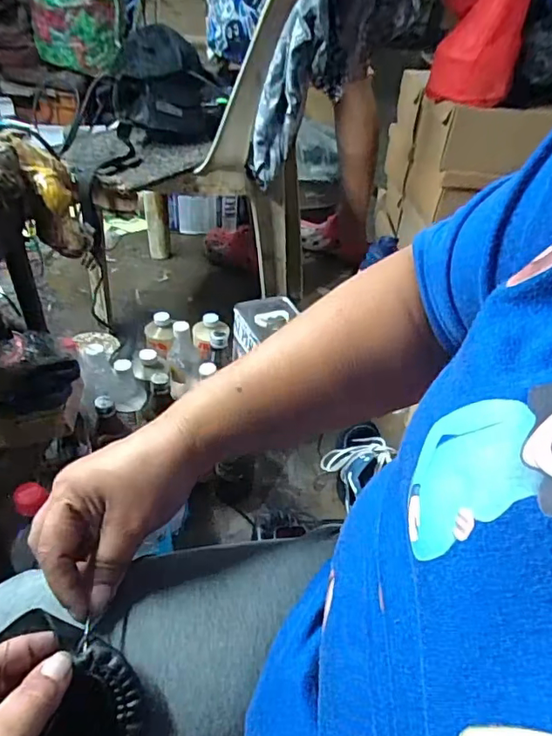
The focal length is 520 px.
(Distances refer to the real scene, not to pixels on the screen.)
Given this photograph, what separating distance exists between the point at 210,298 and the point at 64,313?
36.2 centimetres

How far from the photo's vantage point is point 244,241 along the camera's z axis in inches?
58.28

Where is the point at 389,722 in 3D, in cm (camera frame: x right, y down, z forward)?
(3.7, 11.7, 15.8)

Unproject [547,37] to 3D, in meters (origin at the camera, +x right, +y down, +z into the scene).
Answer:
(0.450, -0.535, 0.966)

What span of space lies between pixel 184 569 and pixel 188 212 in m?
1.34

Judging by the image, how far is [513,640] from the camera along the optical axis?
0.13 metres

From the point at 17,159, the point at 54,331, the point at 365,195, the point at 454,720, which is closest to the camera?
the point at 454,720

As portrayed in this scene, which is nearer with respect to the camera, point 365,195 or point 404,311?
point 404,311

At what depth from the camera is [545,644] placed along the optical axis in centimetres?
12.7

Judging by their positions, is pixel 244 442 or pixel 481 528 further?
pixel 244 442

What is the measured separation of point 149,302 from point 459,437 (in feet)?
4.12

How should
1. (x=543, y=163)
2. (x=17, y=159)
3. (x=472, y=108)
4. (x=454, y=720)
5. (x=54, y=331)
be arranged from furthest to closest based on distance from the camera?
(x=54, y=331), (x=472, y=108), (x=17, y=159), (x=543, y=163), (x=454, y=720)

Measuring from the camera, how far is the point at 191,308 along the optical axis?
4.541 feet

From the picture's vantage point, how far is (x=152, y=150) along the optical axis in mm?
974

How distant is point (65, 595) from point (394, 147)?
1242mm

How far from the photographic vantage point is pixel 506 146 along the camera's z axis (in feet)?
3.40

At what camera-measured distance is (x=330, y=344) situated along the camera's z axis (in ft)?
1.06

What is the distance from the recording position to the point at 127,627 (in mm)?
286

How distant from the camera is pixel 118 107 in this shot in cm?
97.0

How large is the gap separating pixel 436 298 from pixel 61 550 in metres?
0.26

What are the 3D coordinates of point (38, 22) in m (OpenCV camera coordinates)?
(-0.641, -0.909, 1.535)

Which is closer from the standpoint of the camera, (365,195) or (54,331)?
(54,331)

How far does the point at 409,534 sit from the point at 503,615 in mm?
44
